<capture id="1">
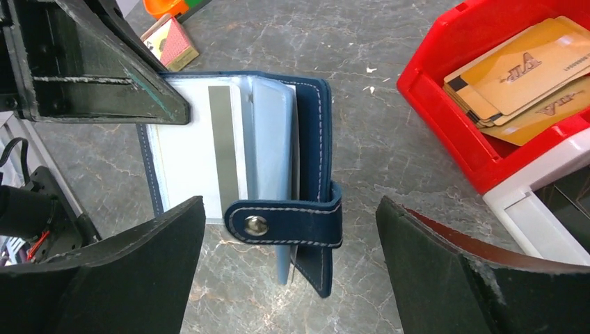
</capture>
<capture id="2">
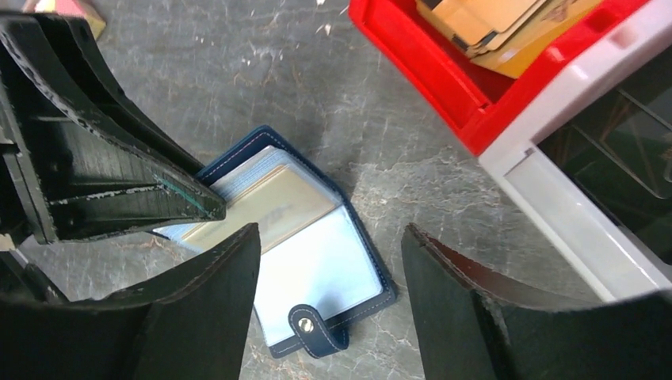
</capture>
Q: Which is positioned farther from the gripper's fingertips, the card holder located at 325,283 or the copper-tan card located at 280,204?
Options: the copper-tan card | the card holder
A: the card holder
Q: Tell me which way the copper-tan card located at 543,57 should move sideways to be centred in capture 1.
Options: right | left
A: left
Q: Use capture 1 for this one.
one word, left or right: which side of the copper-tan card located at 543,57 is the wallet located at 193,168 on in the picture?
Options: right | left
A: left
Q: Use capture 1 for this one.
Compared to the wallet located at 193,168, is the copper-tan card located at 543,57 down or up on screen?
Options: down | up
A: up
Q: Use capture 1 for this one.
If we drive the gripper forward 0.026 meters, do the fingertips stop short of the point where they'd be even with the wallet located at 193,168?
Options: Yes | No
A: Yes
